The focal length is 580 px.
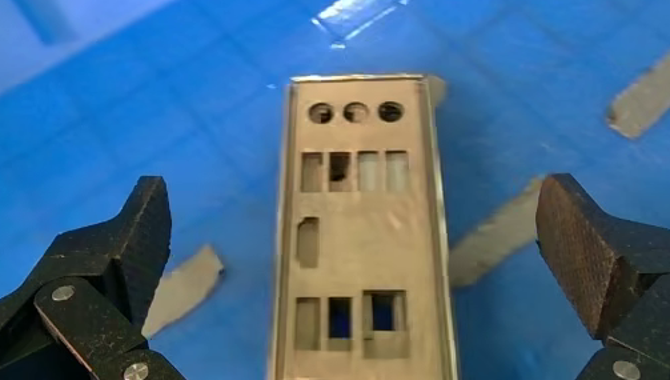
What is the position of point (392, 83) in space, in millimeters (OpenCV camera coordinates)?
(18, -34, 185)

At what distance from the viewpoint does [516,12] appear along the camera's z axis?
0.707 ft

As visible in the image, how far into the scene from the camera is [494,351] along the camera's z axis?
0.160 m

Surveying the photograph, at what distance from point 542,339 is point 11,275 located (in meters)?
0.157

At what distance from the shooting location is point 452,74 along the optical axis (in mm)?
203

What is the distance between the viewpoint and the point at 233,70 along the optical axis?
20.9 centimetres

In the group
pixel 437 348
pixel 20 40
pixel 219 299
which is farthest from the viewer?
pixel 20 40

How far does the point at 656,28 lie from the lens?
209 millimetres

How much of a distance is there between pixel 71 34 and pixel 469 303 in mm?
170

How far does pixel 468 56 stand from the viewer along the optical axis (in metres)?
0.207

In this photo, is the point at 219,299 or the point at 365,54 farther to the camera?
the point at 365,54

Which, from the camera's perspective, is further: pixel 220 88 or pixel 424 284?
pixel 220 88

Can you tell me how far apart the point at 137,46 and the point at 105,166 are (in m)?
0.053

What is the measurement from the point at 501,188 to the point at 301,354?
0.266 ft

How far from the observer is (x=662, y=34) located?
20.7cm

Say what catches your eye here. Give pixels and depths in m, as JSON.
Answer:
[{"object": "plate", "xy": [360, 268], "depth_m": 0.156}]

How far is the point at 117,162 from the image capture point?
7.59 inches

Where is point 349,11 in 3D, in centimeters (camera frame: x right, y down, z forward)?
(0.5, -6.9, 21.9)
